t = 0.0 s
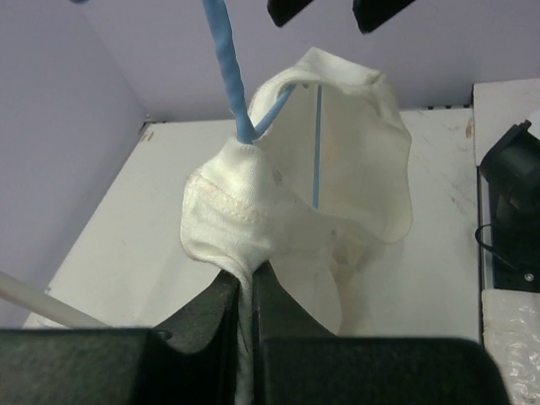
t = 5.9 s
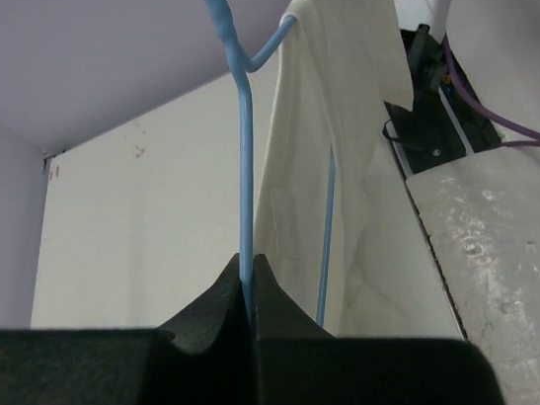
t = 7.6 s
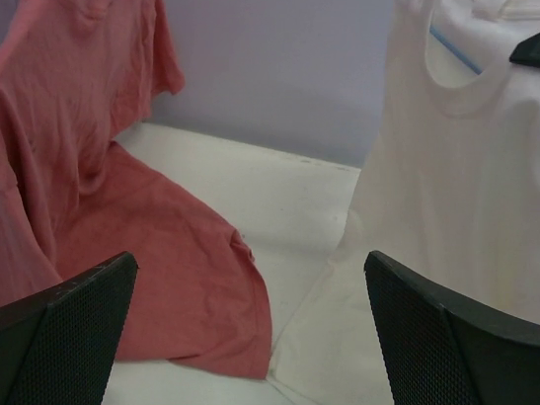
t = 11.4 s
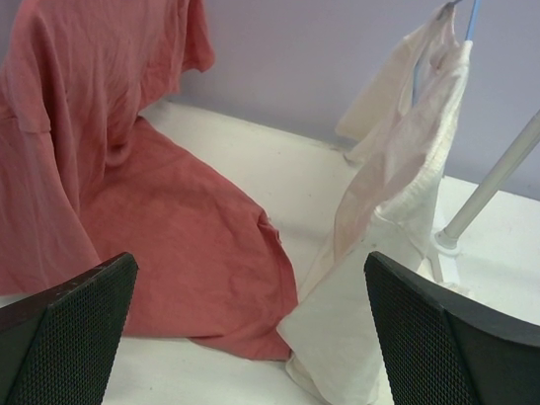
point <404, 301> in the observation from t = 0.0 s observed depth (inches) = 19.3
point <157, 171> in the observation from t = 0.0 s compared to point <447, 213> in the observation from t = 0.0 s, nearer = point <447, 213> in the observation from t = 0.0 s
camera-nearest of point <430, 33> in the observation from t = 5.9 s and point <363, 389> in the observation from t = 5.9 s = point <363, 389> in the observation from t = 5.9 s
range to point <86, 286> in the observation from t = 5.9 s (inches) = 27.0
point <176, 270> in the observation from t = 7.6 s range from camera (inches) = 20.3
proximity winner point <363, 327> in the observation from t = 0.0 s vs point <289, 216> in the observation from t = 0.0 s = point <289, 216> in the observation from t = 0.0 s
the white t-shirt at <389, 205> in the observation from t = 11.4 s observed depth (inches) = 10.7
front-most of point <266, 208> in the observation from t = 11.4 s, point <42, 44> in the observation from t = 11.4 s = point <42, 44> in the observation from t = 11.4 s
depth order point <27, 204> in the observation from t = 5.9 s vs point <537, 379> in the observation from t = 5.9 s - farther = point <27, 204> in the observation from t = 5.9 s
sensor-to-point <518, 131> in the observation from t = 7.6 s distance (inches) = 9.5
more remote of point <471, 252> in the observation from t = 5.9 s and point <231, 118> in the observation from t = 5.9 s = point <231, 118> in the observation from t = 5.9 s
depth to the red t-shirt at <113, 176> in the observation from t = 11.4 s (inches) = 21.2
